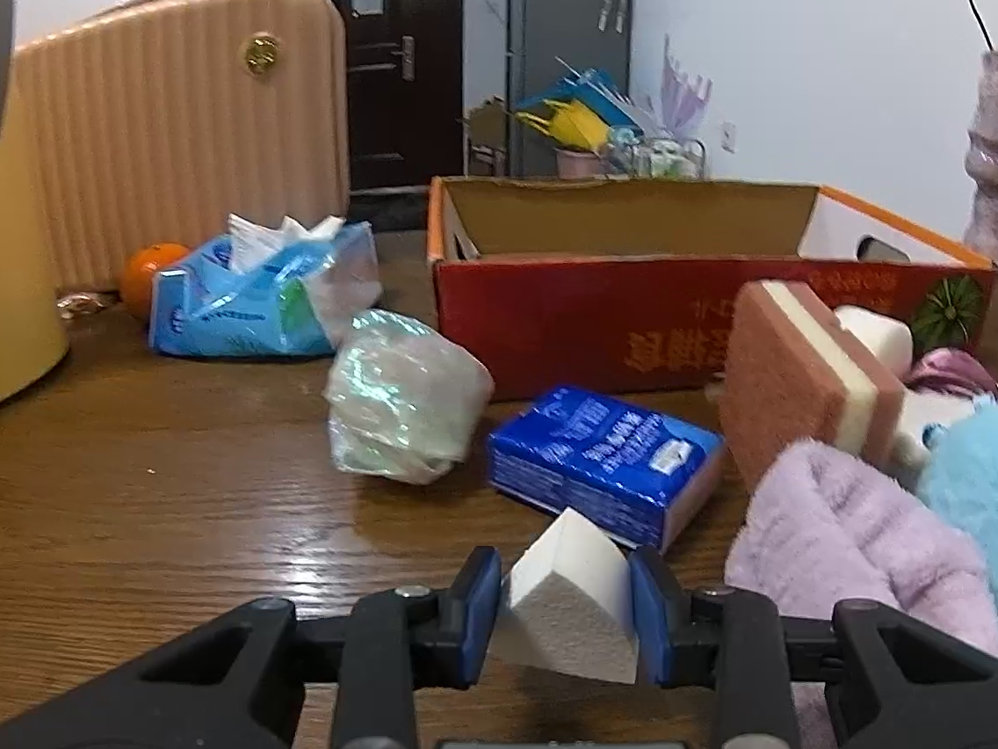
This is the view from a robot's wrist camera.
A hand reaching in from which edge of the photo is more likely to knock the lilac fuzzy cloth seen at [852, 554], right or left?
Right
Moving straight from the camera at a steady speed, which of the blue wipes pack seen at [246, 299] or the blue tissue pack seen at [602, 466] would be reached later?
The blue wipes pack
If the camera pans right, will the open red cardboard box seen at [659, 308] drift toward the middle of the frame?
Yes
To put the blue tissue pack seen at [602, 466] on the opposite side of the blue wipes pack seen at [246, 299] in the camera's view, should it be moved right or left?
Left
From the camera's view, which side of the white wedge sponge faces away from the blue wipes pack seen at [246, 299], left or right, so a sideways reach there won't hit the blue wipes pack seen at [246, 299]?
Right
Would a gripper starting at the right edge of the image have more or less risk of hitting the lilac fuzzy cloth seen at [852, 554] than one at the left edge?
More
